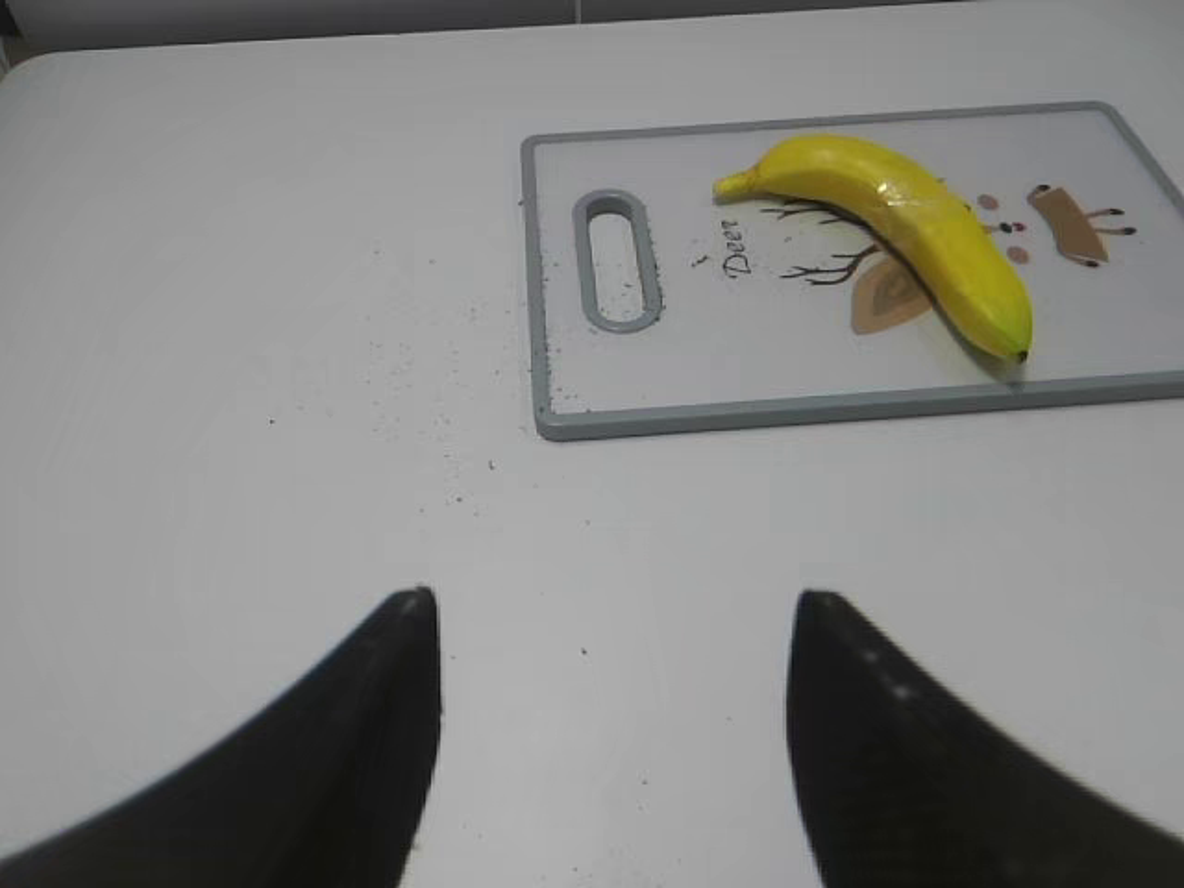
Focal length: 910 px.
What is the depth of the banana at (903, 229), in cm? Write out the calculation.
True span ≈ 15.6 cm
Edge pixels: (768, 153), (1027, 300)
Span in the image = √((1027 - 768)² + (300 - 153)²) = 298 px
Distance = focal length × true span / span in the image = 910 × 15.6 / 298 = 47.6 cm
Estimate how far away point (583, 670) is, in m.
0.34
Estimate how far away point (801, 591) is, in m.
0.36
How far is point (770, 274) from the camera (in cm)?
47.0
